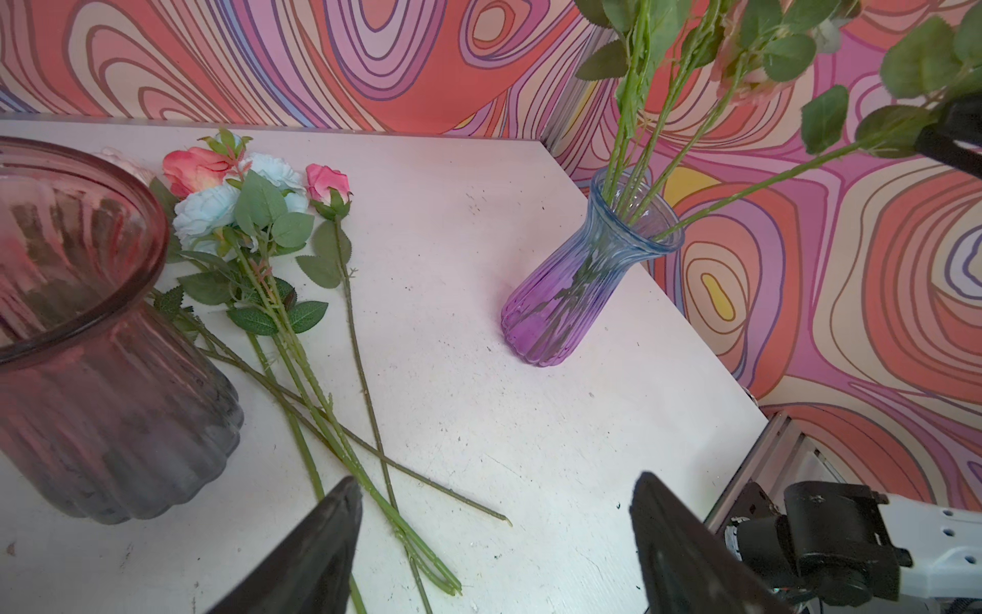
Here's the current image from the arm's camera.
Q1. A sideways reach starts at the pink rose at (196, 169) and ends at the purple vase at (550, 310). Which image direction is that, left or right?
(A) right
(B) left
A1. (A)

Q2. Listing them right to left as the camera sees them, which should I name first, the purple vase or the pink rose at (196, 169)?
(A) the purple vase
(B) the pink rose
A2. (A)

